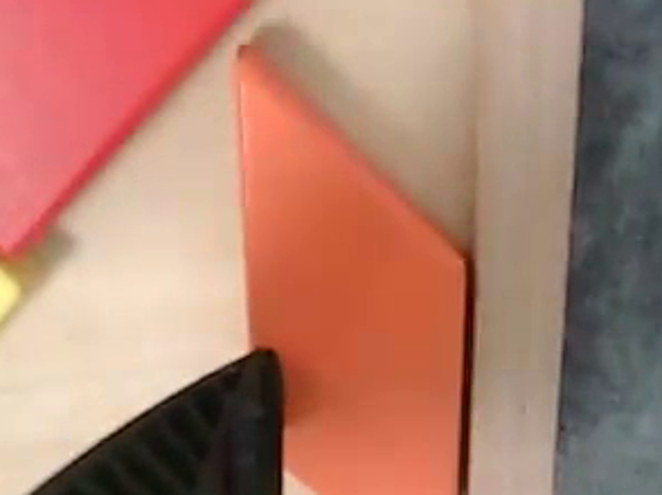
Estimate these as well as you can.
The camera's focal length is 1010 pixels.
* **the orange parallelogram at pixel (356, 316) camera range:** 13cm
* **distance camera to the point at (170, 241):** 13cm
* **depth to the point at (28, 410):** 13cm
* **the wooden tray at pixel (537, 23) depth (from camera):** 11cm
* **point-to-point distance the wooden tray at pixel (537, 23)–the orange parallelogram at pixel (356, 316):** 4cm
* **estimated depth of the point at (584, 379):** 13cm
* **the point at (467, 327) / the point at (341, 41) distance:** 4cm
